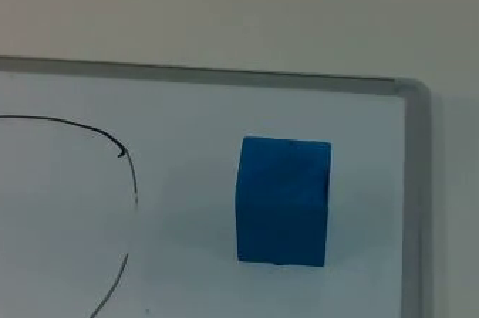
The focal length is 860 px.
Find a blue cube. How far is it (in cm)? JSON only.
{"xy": [282, 200], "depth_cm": 44.3}
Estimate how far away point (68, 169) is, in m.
0.526
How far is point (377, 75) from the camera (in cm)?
59.5
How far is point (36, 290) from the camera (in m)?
0.465
